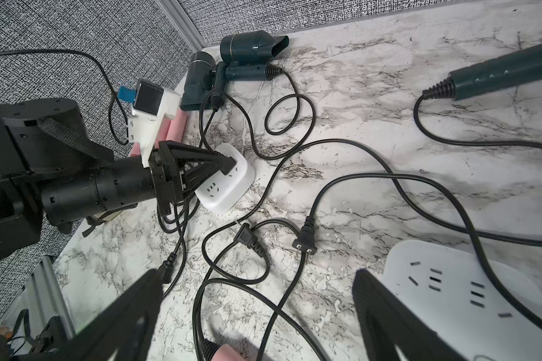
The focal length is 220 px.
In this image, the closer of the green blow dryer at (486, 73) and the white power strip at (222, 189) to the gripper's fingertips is the white power strip.
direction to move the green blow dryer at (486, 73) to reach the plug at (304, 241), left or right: left
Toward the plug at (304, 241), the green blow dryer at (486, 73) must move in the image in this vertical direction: down.
